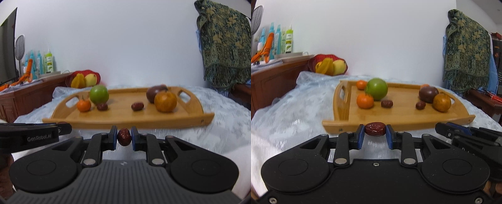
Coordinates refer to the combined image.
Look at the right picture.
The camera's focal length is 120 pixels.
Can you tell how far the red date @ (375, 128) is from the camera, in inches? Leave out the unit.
5.7
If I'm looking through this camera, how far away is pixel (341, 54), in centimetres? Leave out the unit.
69.3
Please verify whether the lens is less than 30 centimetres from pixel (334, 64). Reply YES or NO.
NO
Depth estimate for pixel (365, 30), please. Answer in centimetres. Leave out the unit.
65.2
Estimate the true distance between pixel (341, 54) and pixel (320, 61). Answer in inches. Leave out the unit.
7.5
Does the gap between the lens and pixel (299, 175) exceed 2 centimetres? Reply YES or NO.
YES
